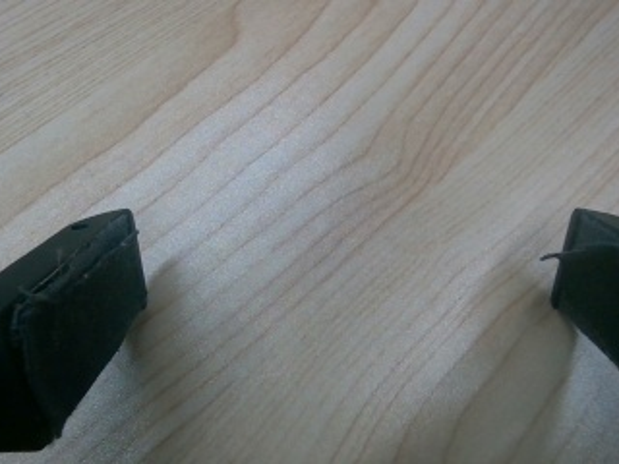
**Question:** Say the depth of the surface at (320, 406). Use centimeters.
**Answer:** 8.8 centimeters.

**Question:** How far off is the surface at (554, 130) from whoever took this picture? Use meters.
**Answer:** 0.114 meters.

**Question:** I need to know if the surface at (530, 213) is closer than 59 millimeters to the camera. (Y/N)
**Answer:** N.

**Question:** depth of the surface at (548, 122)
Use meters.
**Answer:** 0.115 meters.

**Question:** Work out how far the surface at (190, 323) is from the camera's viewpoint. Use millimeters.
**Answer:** 95 millimeters.

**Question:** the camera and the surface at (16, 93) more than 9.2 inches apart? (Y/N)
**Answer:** N.

